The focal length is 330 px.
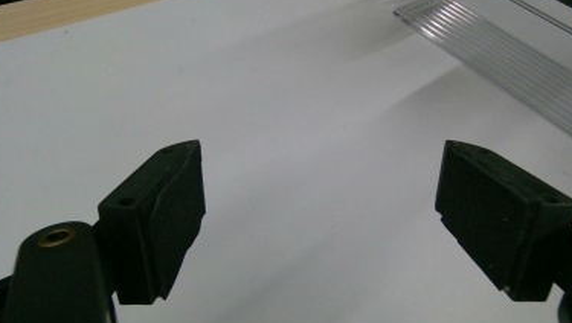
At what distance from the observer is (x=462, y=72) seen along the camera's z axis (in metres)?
0.32

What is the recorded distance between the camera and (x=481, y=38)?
35.5cm

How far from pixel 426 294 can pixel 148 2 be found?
397mm

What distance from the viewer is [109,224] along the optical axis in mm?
69

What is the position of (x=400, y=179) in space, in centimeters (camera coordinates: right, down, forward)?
(8.6, 1.3, 24.5)

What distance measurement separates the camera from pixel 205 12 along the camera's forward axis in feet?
1.14

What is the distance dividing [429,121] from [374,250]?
13.4 cm

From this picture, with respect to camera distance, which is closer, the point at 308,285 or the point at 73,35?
the point at 308,285

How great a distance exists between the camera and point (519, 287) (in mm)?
73

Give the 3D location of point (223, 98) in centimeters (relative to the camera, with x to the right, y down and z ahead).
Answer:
(-5.2, -5.3, 27.9)

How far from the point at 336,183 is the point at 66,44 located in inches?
10.57

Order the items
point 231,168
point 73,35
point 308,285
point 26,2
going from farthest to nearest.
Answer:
point 26,2, point 73,35, point 231,168, point 308,285

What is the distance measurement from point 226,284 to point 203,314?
2.0cm

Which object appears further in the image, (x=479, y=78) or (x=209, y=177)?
(x=479, y=78)

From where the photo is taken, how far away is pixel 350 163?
9.84 inches

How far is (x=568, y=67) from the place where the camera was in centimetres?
33.8

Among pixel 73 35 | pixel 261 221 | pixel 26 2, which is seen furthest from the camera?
pixel 26 2

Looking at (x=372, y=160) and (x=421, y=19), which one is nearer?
(x=372, y=160)

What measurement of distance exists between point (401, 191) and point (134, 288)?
0.670ft

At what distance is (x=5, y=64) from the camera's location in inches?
11.10

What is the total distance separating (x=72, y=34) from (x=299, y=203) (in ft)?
0.87

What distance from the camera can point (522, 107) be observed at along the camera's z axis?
0.30m

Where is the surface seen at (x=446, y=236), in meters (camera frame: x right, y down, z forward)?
(0.109, 0.052, 0.221)
